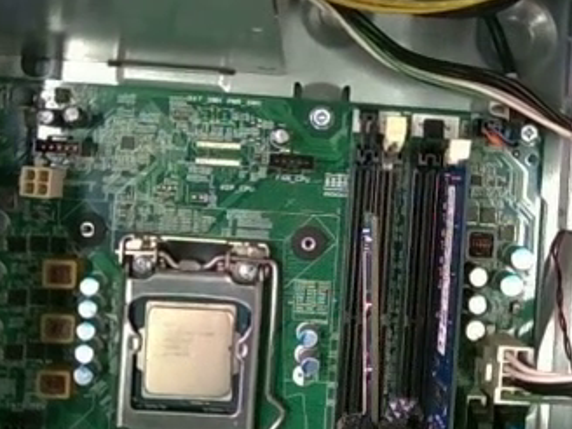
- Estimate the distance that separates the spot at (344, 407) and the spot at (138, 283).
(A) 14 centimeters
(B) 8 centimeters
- (B) 8 centimeters
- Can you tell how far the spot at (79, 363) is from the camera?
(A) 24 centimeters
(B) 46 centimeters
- (A) 24 centimeters
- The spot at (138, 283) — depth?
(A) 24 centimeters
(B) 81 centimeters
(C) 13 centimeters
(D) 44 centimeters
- (A) 24 centimeters
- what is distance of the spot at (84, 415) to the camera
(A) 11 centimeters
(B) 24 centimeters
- (B) 24 centimeters
